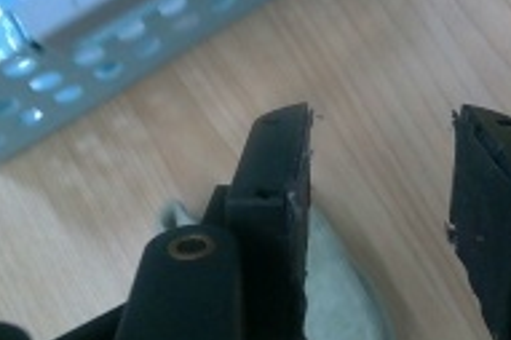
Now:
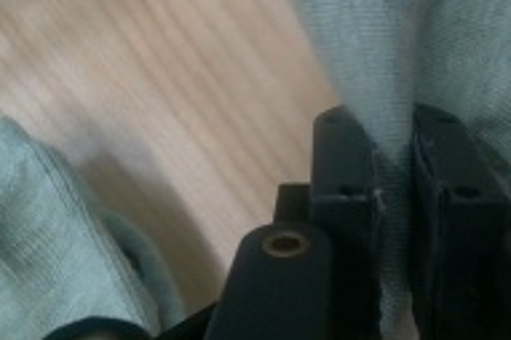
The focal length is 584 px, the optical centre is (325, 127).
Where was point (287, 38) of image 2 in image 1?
[446, 135]
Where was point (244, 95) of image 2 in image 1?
[414, 172]
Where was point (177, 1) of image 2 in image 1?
[369, 96]
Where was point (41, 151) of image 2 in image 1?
hidden
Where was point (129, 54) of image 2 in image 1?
[333, 131]
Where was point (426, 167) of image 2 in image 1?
on the gripper
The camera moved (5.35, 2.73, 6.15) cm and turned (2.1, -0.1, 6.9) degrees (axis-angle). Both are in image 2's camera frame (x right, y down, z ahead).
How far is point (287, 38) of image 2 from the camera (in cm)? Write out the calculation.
In image 1: (446, 135)
Lens distortion: small
With the camera's turn undone = (446, 135) rotated by (-2.1, 0.1, -6.9) degrees = (449, 142)
Shift in x = 449 - 287 = 162 px
Pixels from centre = 449 - 325 = 124 px
Depth = (focal length * move right - pixels from centre * move ahead) / shift = (584 * 5.35 - 124 * 6.15) / 162 = (3124.4 - 762.6) / 162 = 2361.8 / 162 = 14.6 cm
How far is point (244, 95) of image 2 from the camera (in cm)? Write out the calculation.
In image 1: (414, 172)
Lens distortion: small
With the camera's turn undone = (414, 172) rotated by (-2.1, 0.1, -6.9) degrees = (421, 182)
Shift in x = 421 - 244 = 177 px
Pixels from centre = 421 - 325 = 96 px
Depth = (focal length * move right - pixels from centre * move ahead) / shift = (584 * 5.35 - 96 * 6.15) / 177 = (3124.4 - 590.4) / 177 = 2534 / 177 = 14.3 cm
